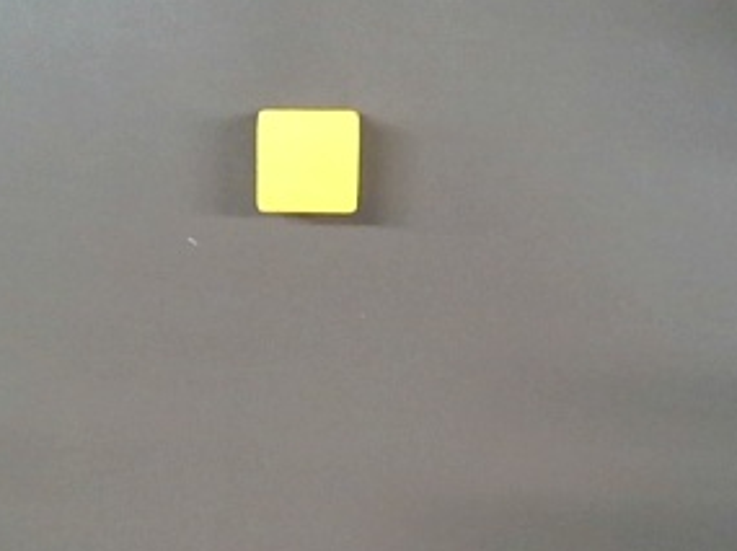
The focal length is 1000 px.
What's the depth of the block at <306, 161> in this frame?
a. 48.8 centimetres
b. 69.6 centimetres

a.

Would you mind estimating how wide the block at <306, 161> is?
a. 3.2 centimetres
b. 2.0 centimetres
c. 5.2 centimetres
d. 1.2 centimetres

c.

